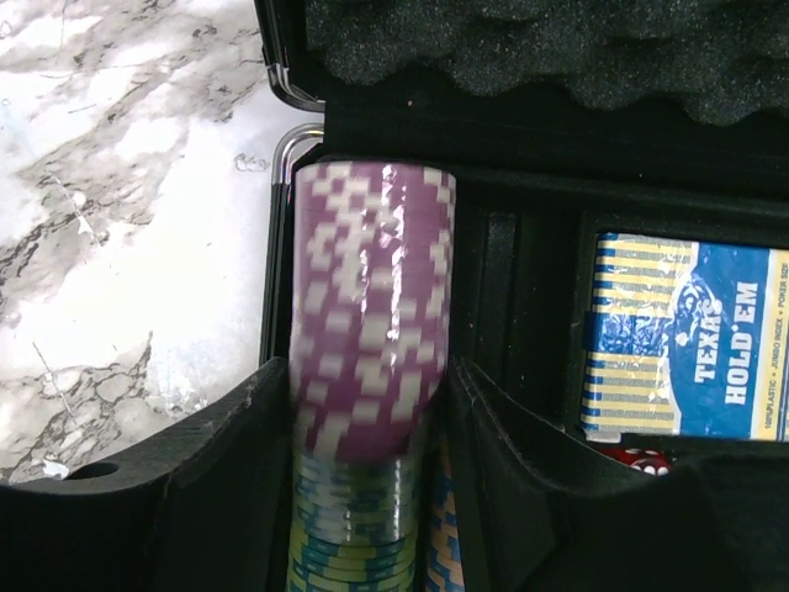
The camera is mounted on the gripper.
Seen from the wrist camera, the lid near (739, 98) is offset from the fingertips by 0.10 m to the right.
Looking down the gripper's axis, the fingertips are behind the lid near (739, 98) by 0.06 m.
